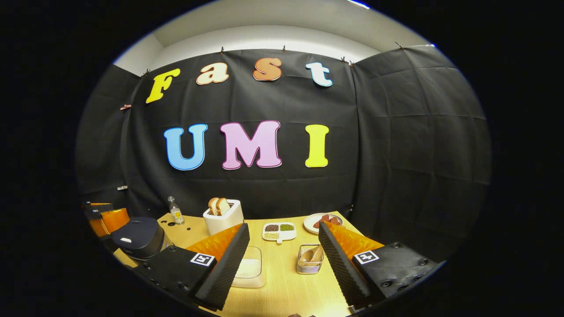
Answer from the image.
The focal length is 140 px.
Given the spot at (253, 264) and the spot at (204, 81), the farther one from the lens is the spot at (204, 81).
The spot at (351, 127) is at a depth of 0.970 meters.
From the viewpoint of this photo, the spot at (228, 202) is 0.625 meters away.
Going straight from the spot at (330, 156) to the spot at (204, 81) covers 1.070 meters.
Relative to the camera, the spot at (330, 156) sits at a depth of 0.932 meters.
Taking depth into account, the spot at (253, 264) and the spot at (301, 167) are 0.680 meters apart.
The camera is separated from the spot at (301, 167) by 0.886 meters.
